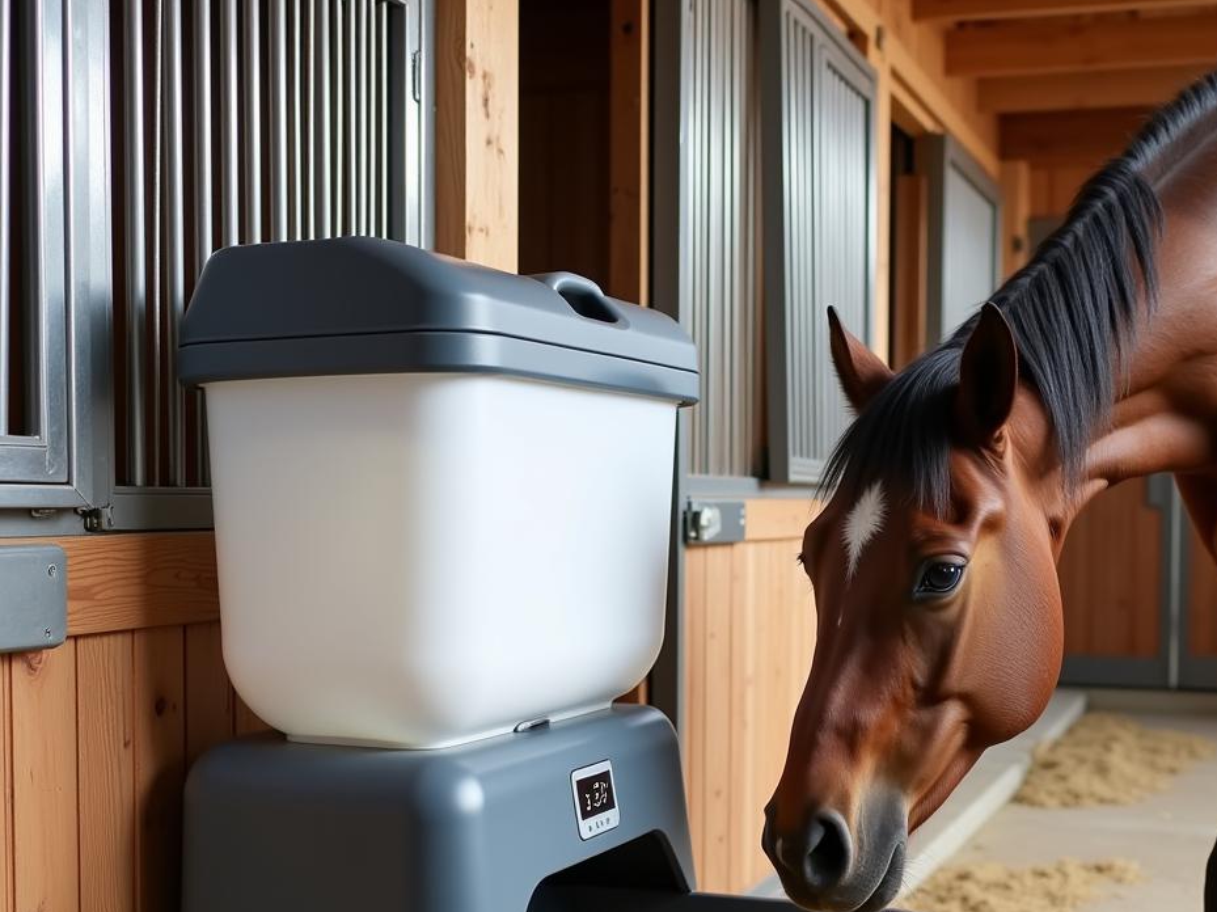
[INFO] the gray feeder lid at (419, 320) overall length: 0.39 m
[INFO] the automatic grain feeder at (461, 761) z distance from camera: 1.82 m
